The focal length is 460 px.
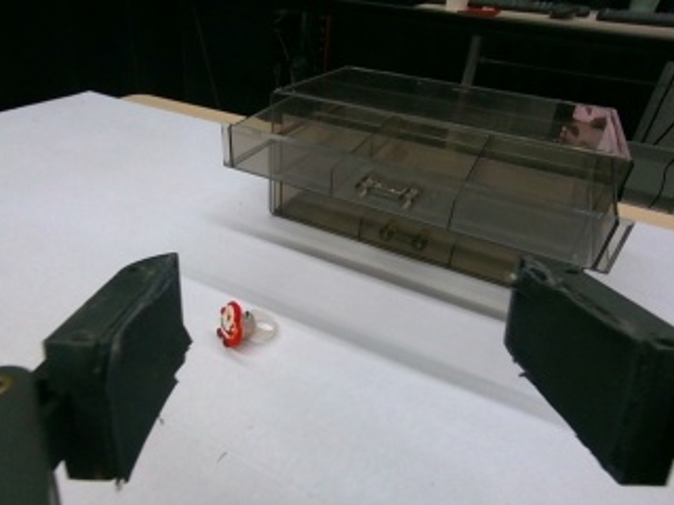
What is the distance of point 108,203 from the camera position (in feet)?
1.251

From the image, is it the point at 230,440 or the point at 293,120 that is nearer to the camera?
the point at 230,440

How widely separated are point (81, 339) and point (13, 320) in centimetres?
24.9

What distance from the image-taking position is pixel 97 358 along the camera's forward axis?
0.197 ft

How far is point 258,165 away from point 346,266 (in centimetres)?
9.9

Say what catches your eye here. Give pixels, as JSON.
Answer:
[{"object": "clear drawer box", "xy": [432, 175]}, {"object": "red ring", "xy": [236, 327]}]

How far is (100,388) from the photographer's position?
61mm

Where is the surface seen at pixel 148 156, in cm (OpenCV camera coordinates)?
(-20.0, -10.2, 47.2)

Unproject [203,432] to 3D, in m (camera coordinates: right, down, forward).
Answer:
(-0.063, 0.084, 0.209)

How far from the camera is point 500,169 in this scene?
0.302 metres

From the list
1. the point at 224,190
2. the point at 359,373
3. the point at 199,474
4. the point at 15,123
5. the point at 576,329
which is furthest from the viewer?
the point at 15,123

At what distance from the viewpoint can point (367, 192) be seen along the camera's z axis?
0.260 m

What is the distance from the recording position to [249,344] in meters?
0.260

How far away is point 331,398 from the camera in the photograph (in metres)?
0.235

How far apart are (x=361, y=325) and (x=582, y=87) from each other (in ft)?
6.066

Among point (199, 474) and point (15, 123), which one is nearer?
point (199, 474)

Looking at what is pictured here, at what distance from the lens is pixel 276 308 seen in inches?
11.37

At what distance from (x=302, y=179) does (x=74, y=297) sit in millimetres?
162
